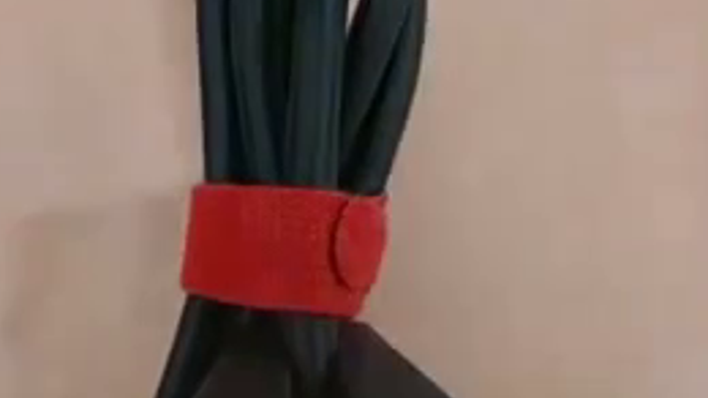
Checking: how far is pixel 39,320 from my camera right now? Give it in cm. 17.4 cm.
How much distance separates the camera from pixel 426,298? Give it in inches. 6.9 in.
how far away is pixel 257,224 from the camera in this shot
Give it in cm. 9.5 cm.
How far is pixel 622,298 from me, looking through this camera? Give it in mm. 174 mm.
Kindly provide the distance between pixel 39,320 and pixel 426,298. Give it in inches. 3.1 in.
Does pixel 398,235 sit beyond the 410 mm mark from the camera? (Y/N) N.
